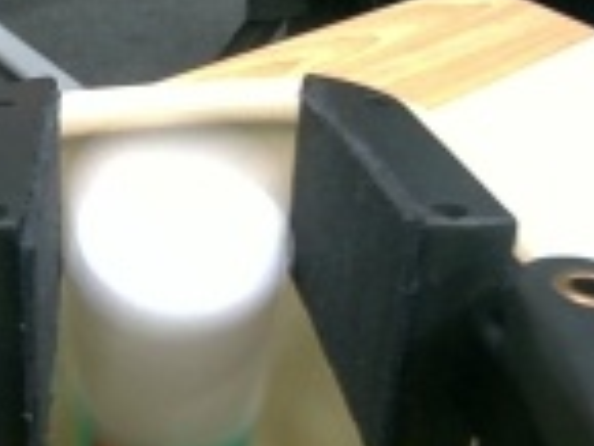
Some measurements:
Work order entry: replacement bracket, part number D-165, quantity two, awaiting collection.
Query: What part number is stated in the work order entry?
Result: The stated part number is D-165.
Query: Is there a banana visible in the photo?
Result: No, there is not.
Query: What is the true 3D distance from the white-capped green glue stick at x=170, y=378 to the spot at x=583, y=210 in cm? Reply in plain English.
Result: roughly 24.4 centimetres
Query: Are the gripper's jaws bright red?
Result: No, they are black.
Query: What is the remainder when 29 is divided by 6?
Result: The remainder is 5.
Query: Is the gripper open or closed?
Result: The gripper is open, with a wide gap between its jaws.
